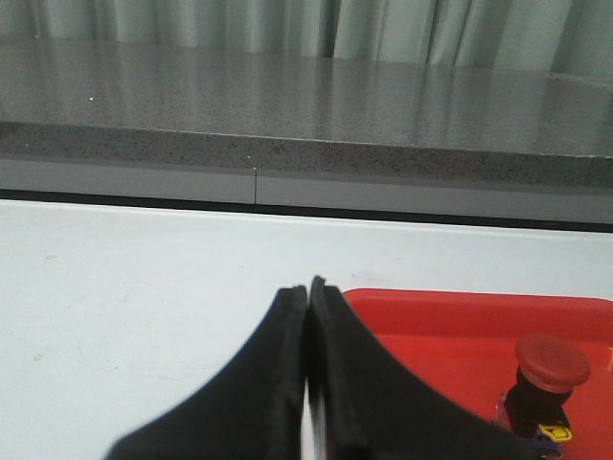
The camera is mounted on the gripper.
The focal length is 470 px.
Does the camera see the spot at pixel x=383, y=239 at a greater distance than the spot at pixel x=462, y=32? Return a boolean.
False
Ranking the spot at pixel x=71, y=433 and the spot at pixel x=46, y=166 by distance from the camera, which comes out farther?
spot at pixel x=46, y=166
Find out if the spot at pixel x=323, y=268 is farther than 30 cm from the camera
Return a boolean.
True
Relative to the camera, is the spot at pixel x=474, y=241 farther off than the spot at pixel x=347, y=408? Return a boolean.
True
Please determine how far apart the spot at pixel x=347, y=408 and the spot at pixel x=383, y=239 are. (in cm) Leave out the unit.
47.0
